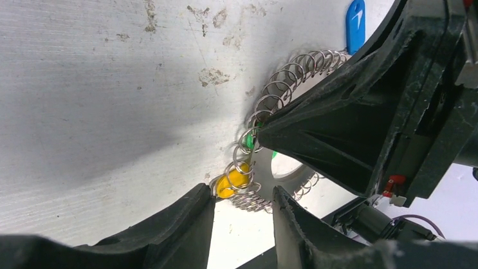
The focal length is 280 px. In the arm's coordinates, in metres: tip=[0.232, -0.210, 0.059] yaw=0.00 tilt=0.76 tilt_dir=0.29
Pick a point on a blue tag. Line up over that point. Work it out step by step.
Blue tag: pixel (355, 19)
Going straight down, the gripper lands at: (188, 145)
Gap right in the picture ≈ 0.162 m
Gap up in the picture ≈ 0.052 m
Picture right, in the arm's axes = (cos(yaw), sin(yaw)) = (cos(0.00), sin(0.00)) = (1.000, 0.000)
Picture up, in the arm's axes = (-sin(yaw), cos(yaw)) = (0.000, 1.000)
Move = gap right × picture right + gap up × picture up = 0.162 × (1.000, 0.000) + 0.052 × (0.000, 1.000) = (0.162, 0.052) m
Goal = tip + move = (0.232, -0.210) + (0.162, 0.052) = (0.394, -0.158) m
Length of the move = √(0.162² + 0.052²) = 0.170 m
Lined up to begin with (within 0.02 m)? 0.170 ≥ 0.02, so no
